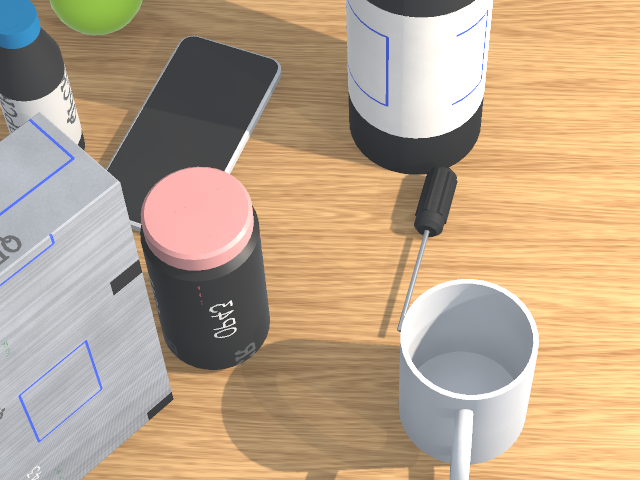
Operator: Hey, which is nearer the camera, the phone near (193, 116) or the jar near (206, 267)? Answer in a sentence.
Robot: Between the phone near (193, 116) and the jar near (206, 267), the one closer to the camera is the jar.
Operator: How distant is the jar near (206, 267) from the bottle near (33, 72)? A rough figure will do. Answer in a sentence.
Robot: Measured in 3D, the distance from the bottle near (33, 72) to the jar near (206, 267) is 189 mm.
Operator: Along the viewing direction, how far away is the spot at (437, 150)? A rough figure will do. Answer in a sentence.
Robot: The estimated depth of the spot at (437, 150) from the camera is 982 mm.
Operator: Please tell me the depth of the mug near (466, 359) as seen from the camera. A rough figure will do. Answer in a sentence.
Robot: The depth of the mug near (466, 359) is 923 mm.
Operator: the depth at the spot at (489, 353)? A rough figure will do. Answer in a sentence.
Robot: From the look of it, the spot at (489, 353) is 918 mm from the camera.
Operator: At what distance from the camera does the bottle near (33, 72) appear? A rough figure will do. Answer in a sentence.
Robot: The picture puts the bottle near (33, 72) at a depth of 928 mm.
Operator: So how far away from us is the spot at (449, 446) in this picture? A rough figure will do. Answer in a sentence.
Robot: From where the picture was taken, the spot at (449, 446) is about 872 mm away.
